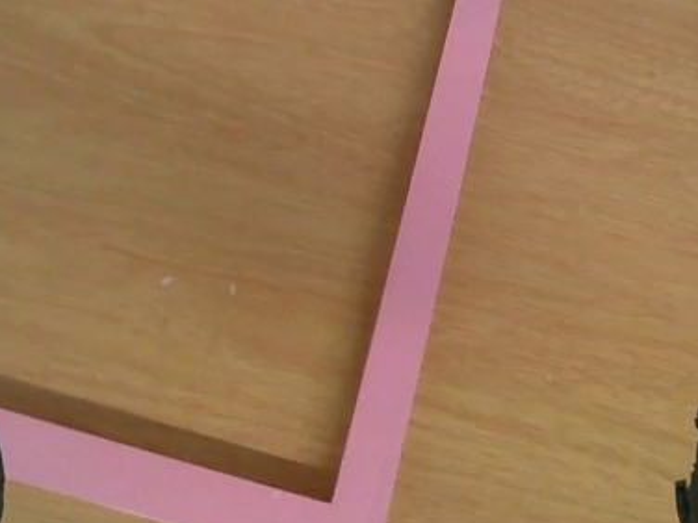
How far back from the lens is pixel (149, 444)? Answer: It's about 11 inches away.
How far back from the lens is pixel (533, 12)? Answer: It's about 13 inches away.
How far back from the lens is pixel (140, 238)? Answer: It's about 11 inches away.
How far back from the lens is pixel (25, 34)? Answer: It's about 12 inches away.
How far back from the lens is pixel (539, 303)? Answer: It's about 12 inches away.
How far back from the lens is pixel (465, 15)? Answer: It's about 13 inches away.
